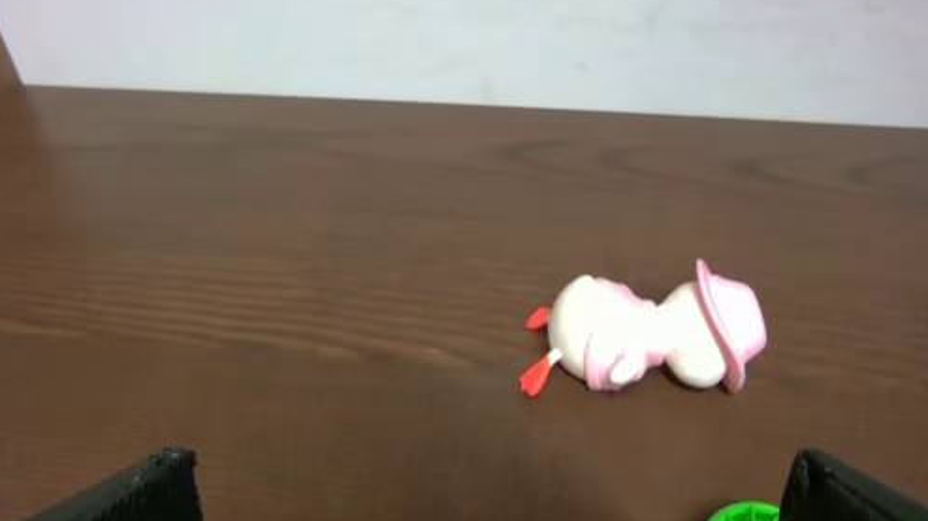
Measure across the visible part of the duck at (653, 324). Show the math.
Physical size ≈ 10.5 cm
Opposite edges: (548, 324), (765, 326)
Size in pixels = √((765 - 548)² + (326 - 324)²) = 217 px
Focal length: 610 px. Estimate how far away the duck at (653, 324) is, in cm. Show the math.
Depth = focal length · physical size / size in pixels = 610 · 10.5 / 217 = 29.5 cm
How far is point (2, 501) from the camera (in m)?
0.26
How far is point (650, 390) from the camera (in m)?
0.32
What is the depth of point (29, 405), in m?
0.30
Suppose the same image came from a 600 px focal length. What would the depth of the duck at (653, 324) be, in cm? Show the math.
Depth = focal length · physical size / size in pixels = 600 · 10.5 / 217 = 29.0 cm
